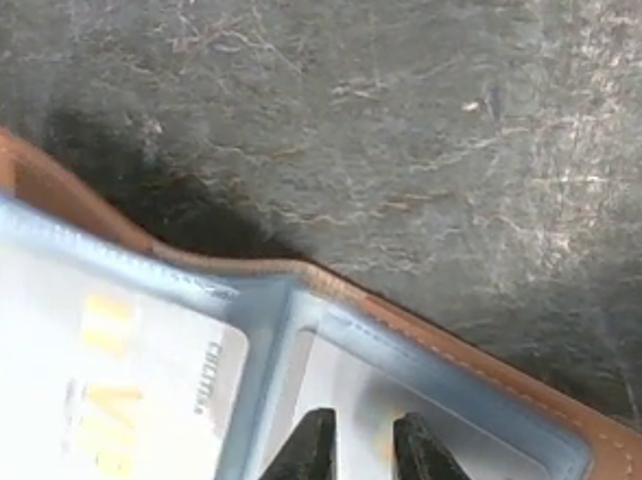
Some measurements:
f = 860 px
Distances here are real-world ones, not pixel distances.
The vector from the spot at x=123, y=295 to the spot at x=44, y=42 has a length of 6.4 cm.
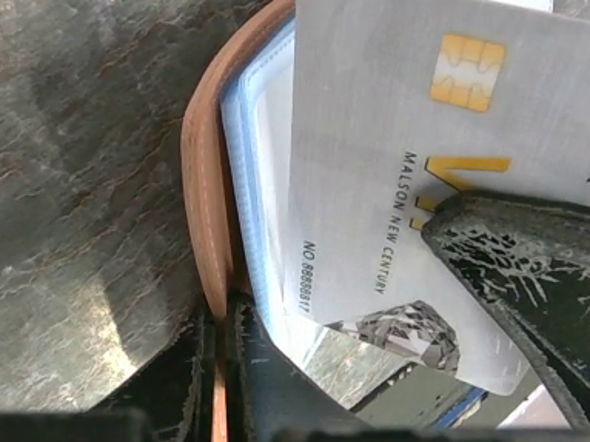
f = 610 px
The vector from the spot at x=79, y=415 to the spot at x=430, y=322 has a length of 10.8 cm.
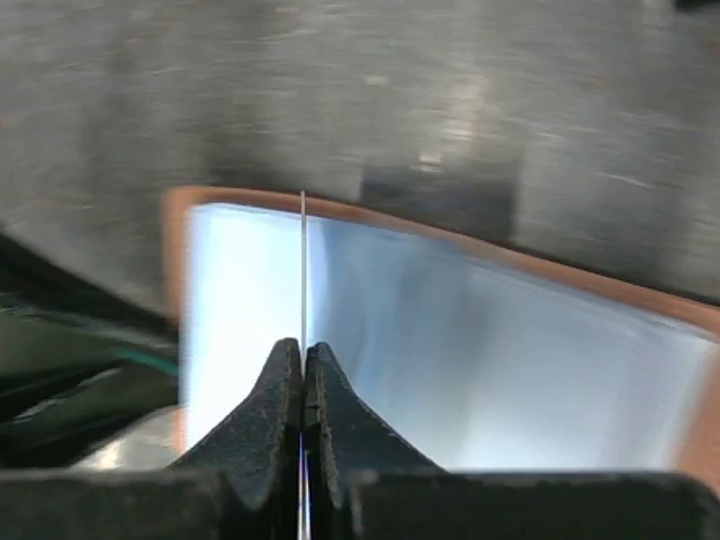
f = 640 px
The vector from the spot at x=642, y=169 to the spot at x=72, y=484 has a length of 14.3 cm.
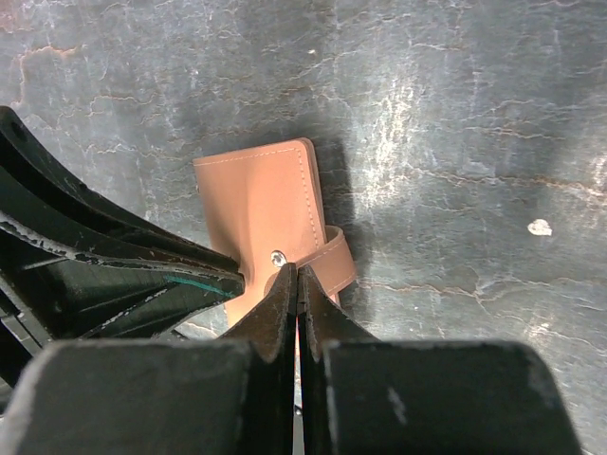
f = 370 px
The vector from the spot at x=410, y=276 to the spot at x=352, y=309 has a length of 3.7 cm.
